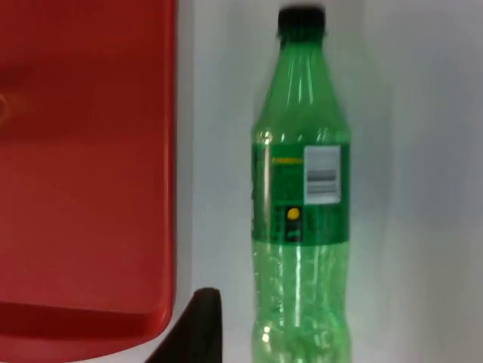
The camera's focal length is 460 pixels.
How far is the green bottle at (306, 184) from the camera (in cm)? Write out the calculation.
Real span ≈ 6.1 cm
Edge pixels: (252, 184), (349, 184)
Span in the image = 349 - 252 = 97 px
Distance from the camera = focal length · real span / span in the image = 460 · 6.1 / 97 = 28.9 cm
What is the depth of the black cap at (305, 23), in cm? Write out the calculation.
Real span ≈ 3.0 cm
Edge pixels: (278, 26), (324, 22)
Span in the image = √((324 - 278)² + (26 - 22)²) = 46 px
Distance from the camera = focal length · real span / span in the image = 460 · 3.0 / 46 = 30.0 cm
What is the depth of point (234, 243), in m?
0.34
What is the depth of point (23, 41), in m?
0.37
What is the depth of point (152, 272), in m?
0.35
